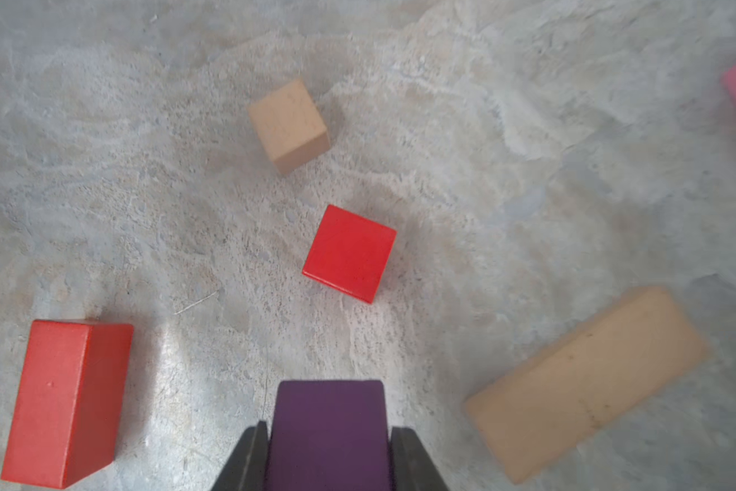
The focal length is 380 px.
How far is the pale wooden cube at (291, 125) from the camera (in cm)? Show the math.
Real span ~ 2.9 cm
Edges: (261, 142), (318, 112)
Span in the image = sqrt((318 - 261)**2 + (142 - 112)**2) = 64 px
Depth = focal length * real span / span in the image = 380 * 2.9 / 64 = 17.2 cm
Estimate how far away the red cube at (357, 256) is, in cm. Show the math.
Real span ~ 3.0 cm
Edges: (314, 240), (384, 267)
Span in the image = sqrt((384 - 314)**2 + (267 - 240)**2) = 75 px
Depth = focal length * real span / span in the image = 380 * 3.0 / 75 = 15.2 cm
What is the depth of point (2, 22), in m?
0.233
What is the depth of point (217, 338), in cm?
17.9
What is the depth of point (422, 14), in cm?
19.7
